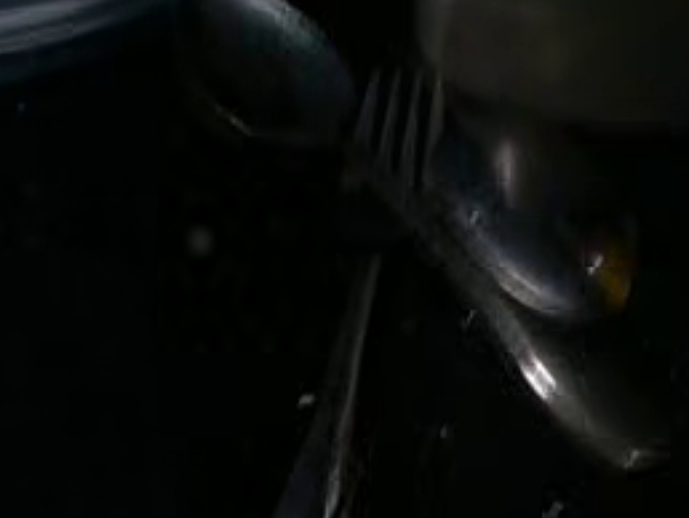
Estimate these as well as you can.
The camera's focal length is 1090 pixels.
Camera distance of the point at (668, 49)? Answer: 25.7 cm
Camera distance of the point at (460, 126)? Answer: 27.4 cm
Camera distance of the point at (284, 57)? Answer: 30.1 cm
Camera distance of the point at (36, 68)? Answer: 29.7 cm
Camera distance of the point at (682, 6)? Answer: 25.2 cm
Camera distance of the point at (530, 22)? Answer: 26.8 cm
